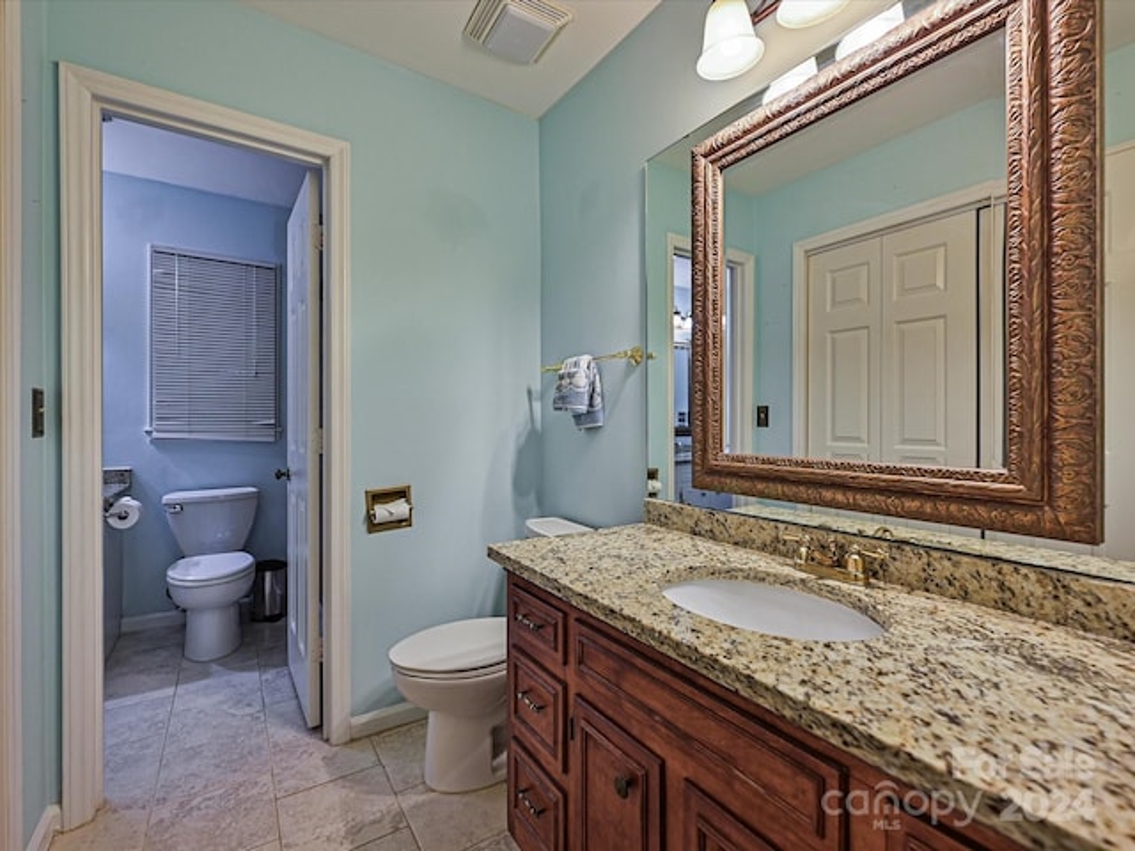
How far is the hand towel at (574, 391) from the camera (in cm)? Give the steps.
Endpoints: (581, 354), (581, 428)
Real size ≈ 27.3 cm
Size in the image = 428 - 354 = 74 px
Focal length ≈ 510 px
Distance from the camera = focal length · real size / size in the image = 510 · 27.3 / 74 = 188.1 cm
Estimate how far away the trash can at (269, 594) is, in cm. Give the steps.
Endpoints: (269, 559), (269, 622)
Real size ≈ 37.9 cm
Size in the image = 622 - 559 = 63 px
Distance from the camera = focal length · real size / size in the image = 510 · 37.9 / 63 = 306.8 cm
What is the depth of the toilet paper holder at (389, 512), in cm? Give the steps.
Endpoints: (389, 486), (389, 530)
Real size ≈ 16.9 cm
Size in the image = 530 - 486 = 44 px
Distance from the camera = focal length · real size / size in the image = 510 · 16.9 / 44 = 195.9 cm
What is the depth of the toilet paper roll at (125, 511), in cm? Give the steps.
Endpoints: (136, 499), (112, 528)
Real size ≈ 18.5 cm
Size in the image = √((136 - 112)² + (528 - 499)²) = 38 px
Distance from the camera = focal length · real size / size in the image = 510 · 18.5 / 38 = 248.3 cm
